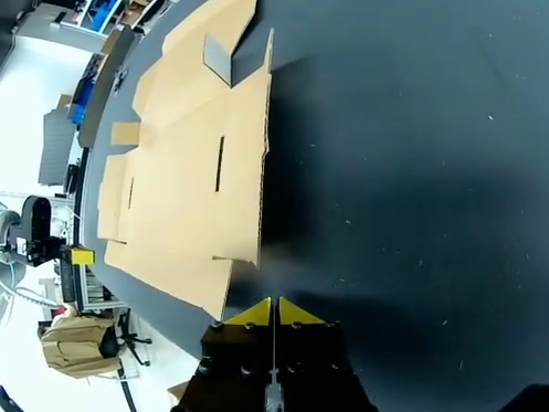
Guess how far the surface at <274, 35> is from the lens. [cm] The surface at <274, 35> lies at roughly 16.0 cm from the camera.
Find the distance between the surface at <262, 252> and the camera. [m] The surface at <262, 252> lies at roughly 0.138 m from the camera.
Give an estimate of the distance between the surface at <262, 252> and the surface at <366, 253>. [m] The actual distance between the surface at <262, 252> and the surface at <366, 253> is close to 0.062 m.
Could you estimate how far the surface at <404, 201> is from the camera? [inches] From where the picture was taken, the surface at <404, 201> is about 3.8 in away.
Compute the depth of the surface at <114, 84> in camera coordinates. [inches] Seen from the camera, the surface at <114, 84> lies at a depth of 20.9 in.
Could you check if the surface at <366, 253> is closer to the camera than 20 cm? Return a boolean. true
